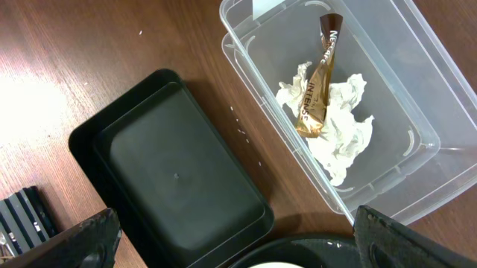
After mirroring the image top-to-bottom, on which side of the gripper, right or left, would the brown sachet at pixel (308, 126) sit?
right
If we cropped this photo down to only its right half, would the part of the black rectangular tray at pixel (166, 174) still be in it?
no
